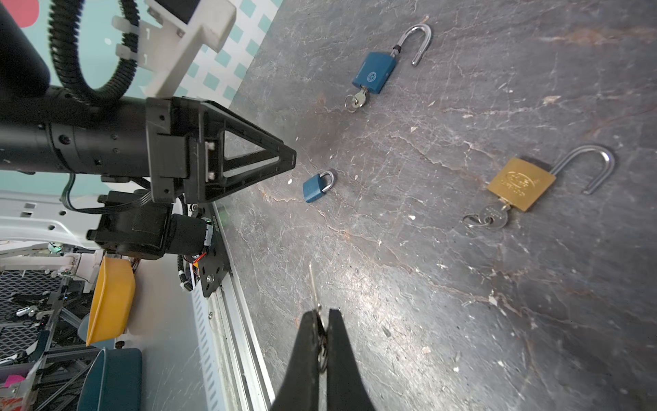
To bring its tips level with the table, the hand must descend 10.7 cm.
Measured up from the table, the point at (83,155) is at 18.9 cm.
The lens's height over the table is 18.7 cm.
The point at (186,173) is 13.9 cm above the table.
